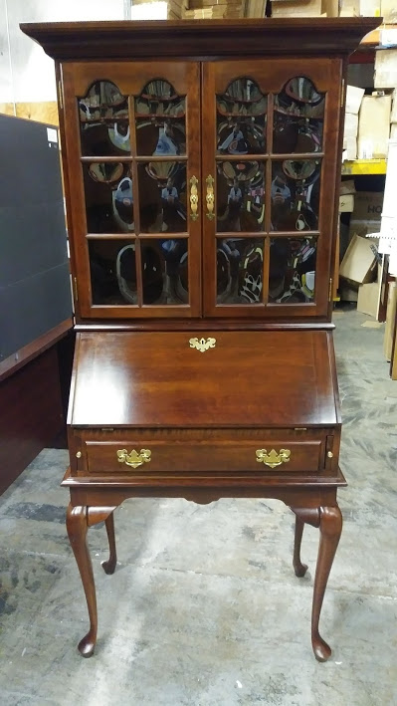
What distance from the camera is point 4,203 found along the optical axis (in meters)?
2.03

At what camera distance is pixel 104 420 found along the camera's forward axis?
131 centimetres

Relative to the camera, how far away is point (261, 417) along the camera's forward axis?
1307 millimetres

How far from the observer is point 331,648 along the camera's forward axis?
5.10ft

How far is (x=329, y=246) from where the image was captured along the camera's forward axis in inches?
52.0

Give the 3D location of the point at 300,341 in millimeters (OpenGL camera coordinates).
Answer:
(258, 30, -1374)

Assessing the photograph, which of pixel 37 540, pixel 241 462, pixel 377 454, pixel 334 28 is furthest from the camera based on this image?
pixel 377 454

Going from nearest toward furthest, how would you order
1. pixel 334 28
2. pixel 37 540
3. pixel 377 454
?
pixel 334 28, pixel 37 540, pixel 377 454

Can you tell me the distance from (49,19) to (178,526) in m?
2.70

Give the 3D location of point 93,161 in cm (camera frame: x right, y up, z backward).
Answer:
(-25, 45, -128)

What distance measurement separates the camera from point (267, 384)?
1.34 meters

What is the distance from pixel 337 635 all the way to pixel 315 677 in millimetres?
174

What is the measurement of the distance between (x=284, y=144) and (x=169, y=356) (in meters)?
0.58

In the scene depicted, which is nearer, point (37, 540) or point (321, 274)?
point (321, 274)

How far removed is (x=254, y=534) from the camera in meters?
2.07

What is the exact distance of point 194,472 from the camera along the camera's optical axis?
136 centimetres

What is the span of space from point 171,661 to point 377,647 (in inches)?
23.1

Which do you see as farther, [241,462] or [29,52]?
[29,52]

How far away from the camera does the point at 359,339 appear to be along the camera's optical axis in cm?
436

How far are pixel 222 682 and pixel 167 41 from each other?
1569mm

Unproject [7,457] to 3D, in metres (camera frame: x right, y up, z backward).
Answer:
(-0.79, -0.43, -2.26)

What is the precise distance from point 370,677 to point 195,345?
1007mm

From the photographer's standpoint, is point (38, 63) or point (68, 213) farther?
point (38, 63)
